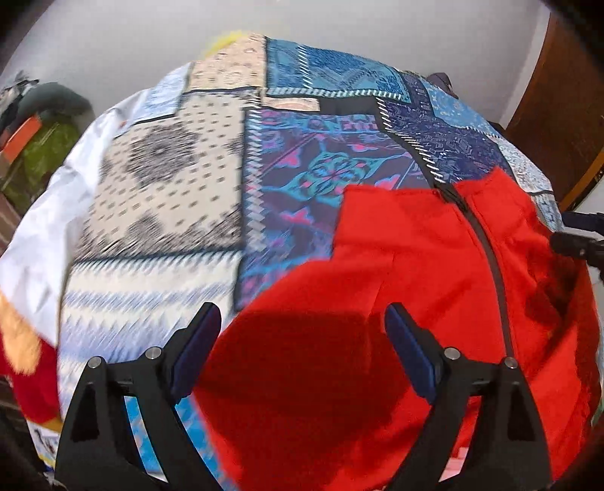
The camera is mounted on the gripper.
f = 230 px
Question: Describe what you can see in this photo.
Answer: A large heap of fabric fills most of the view, with patterned patchwork cloth and a bright garment on top. Two dark gripper fingers reach in from the bottom edge. Behind the heap there is a pale wall, with something brown at the upper right.

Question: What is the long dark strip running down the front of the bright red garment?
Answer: A zipper

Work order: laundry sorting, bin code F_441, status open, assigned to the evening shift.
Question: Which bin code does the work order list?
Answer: F_441

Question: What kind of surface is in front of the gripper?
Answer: A pile of fabric and clothing

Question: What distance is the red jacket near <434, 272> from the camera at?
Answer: 14.5 cm

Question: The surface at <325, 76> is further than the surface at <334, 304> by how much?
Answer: 17.8 cm

